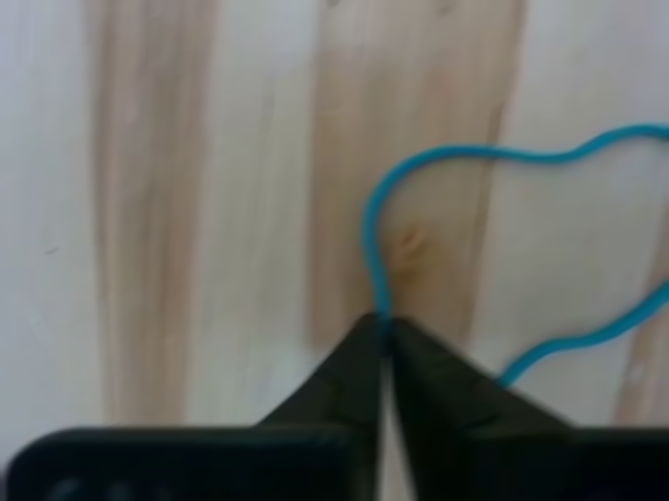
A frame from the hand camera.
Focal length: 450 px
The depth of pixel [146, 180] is 0.07m.
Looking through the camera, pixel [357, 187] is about 0.08m away.
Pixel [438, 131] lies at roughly 0.07m from the camera.
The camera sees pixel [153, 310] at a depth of 0.08m.
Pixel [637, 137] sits 0.07m from the camera.
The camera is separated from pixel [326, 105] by 0.07m.
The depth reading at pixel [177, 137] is 0.07m.
